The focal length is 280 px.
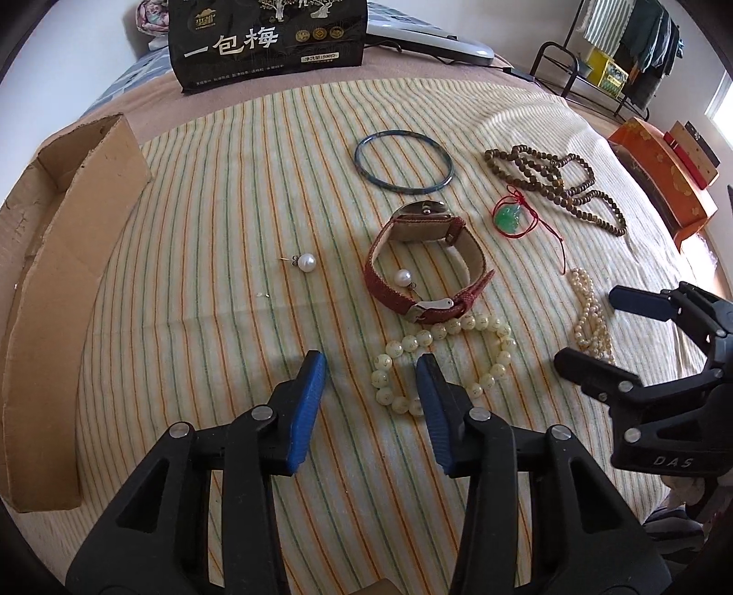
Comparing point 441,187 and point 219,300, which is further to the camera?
point 441,187

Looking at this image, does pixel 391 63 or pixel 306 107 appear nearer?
pixel 306 107

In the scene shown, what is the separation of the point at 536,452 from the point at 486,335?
0.259ft

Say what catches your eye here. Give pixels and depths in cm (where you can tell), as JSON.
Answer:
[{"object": "clothes rack", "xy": [566, 89], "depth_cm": 103.6}, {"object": "cardboard box", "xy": [55, 274]}, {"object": "pearl earring", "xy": [403, 277], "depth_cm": 13.3}, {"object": "blue bangle", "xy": [403, 160]}, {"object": "cream bead bracelet", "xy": [458, 327]}, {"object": "red-strap watch", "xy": [425, 265], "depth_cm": 14.4}]

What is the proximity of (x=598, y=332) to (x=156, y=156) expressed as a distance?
1.176ft

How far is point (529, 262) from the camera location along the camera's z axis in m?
0.15

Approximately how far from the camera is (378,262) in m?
0.14

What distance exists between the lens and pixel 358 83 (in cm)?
23.0

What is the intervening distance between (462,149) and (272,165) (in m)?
0.14

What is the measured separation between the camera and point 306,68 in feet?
0.84

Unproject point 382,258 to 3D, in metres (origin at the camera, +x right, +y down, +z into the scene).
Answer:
(0.008, -0.015, 0.143)

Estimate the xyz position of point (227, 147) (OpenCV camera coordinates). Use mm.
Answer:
(-106, -107, 175)

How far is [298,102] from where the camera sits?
0.682 feet

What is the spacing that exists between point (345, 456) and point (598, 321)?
0.17 metres

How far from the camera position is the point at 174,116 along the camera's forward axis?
0.21 m

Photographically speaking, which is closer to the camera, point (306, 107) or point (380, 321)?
point (380, 321)

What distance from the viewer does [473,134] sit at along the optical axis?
8.04 inches

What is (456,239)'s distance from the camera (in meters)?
0.14
